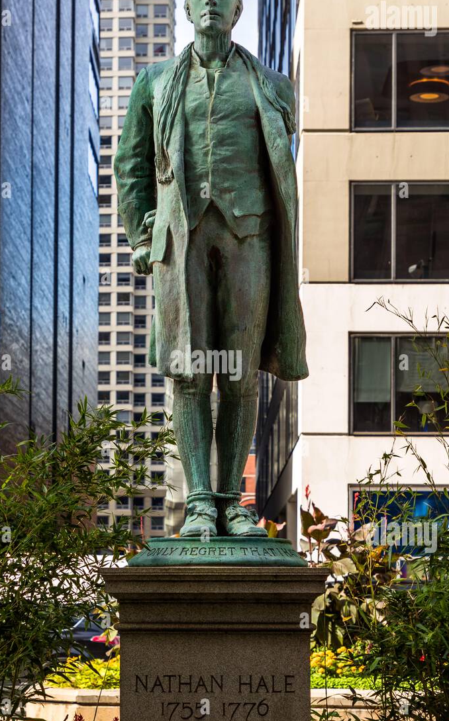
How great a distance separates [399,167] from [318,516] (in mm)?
17206

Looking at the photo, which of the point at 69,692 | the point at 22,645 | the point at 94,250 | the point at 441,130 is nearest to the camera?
the point at 22,645

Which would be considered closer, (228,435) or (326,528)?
(228,435)

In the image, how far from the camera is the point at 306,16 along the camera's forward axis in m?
29.6

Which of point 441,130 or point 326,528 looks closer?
point 326,528

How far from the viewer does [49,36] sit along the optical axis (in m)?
53.3

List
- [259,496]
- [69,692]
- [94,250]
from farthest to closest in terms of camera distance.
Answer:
[94,250], [259,496], [69,692]

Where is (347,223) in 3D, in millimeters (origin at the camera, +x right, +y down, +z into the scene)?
(2824, -3150, 29418)

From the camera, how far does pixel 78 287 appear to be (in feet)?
216

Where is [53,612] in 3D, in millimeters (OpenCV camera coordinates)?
(-947, 1401, 7023)

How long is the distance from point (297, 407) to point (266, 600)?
2423 centimetres

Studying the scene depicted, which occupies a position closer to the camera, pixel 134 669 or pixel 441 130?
pixel 134 669

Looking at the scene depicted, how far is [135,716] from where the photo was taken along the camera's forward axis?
575cm

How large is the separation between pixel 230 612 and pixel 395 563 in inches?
260

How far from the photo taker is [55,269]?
5574 cm

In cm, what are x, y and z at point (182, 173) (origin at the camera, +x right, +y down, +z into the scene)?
(-21, -95, 652)

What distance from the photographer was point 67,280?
6046 cm

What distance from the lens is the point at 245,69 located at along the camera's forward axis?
676 centimetres

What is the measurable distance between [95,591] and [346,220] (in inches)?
904

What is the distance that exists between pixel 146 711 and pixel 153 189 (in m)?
2.91

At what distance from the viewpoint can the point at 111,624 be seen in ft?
23.7

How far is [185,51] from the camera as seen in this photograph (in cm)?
683

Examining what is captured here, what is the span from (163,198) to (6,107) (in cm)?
3326
